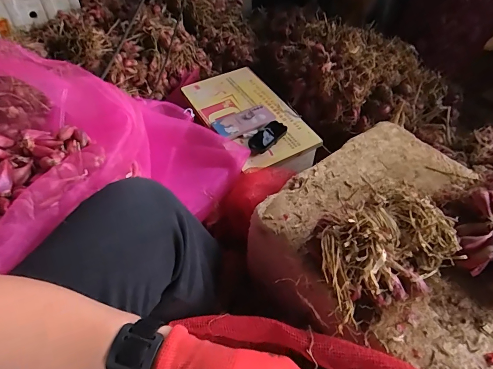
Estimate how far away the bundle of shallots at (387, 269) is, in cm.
47.3
